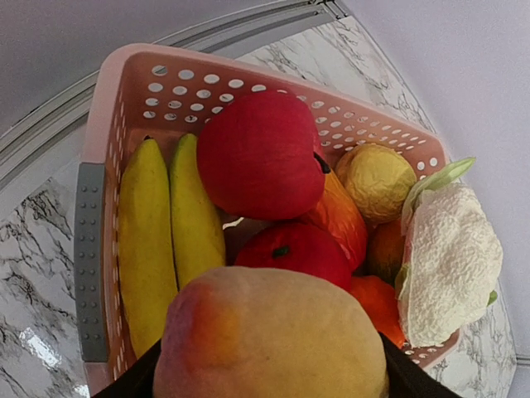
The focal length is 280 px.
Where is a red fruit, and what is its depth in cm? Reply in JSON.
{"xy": [295, 246], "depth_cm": 15.2}
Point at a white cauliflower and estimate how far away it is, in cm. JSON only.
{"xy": [453, 253], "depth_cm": 13.9}
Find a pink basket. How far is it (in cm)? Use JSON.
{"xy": [157, 91], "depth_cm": 14.8}
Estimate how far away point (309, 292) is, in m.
0.072
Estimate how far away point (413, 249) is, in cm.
15.3
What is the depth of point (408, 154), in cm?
26.6
